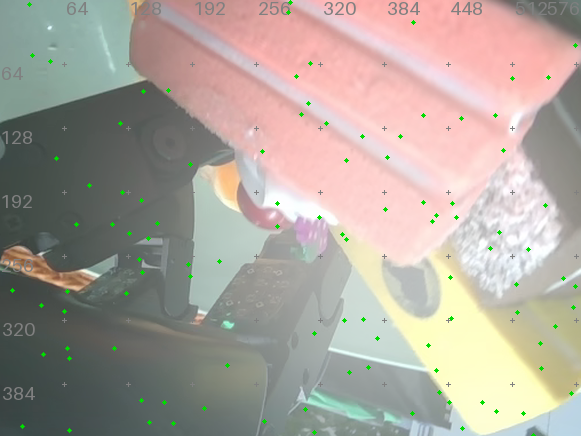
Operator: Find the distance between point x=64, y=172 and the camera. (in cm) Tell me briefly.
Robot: Roughly 6.9 cm from the viewpoint.
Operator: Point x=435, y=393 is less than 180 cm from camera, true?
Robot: yes
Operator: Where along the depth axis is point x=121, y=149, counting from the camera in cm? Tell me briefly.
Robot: 7.4 cm from the camera.
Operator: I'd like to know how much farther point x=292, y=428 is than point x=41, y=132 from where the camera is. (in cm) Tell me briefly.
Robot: I'd say 366.4 cm.
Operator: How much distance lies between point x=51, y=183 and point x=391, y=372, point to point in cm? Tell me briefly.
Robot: Best guess: 100.1 cm.
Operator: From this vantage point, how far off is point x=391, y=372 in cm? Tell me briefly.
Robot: Estimated at 97.1 cm.
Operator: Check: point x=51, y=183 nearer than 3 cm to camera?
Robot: no
